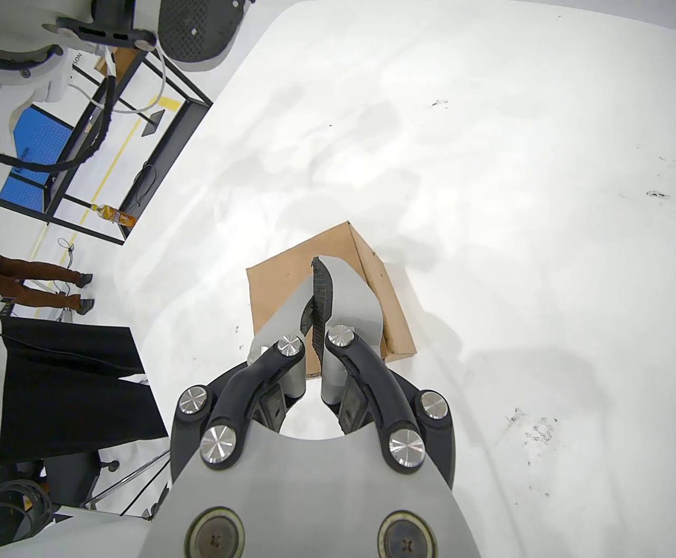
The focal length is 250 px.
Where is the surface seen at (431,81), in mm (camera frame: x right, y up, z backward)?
(108, 186, -235)

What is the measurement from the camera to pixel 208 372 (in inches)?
11.32

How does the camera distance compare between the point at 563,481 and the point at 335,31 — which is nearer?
the point at 563,481

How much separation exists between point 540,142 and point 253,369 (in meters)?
0.247

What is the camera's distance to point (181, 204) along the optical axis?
0.416 m

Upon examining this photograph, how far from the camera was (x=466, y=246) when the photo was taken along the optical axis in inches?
7.35

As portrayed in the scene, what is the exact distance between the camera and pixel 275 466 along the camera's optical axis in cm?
5.5

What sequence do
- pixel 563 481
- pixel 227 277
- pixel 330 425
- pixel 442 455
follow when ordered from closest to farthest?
pixel 442 455, pixel 563 481, pixel 330 425, pixel 227 277

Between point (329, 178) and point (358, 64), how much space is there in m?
0.153

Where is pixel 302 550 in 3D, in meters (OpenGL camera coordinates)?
(-0.003, -0.052, -0.044)

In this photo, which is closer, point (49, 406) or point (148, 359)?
point (148, 359)

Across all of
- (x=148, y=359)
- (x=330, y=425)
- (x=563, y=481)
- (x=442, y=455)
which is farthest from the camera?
(x=148, y=359)

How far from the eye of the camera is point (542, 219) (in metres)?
0.165

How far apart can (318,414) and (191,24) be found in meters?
0.254

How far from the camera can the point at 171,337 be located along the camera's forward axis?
13.32 inches

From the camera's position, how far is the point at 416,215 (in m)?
0.212

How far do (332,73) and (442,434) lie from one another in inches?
15.01

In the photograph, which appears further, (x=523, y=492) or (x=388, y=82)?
(x=388, y=82)

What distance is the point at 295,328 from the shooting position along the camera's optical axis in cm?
9.3

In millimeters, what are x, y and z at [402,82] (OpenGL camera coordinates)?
(85, 197, -252)

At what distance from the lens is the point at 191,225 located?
384 millimetres

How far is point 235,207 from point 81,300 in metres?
2.510

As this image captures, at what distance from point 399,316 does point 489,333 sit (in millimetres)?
62
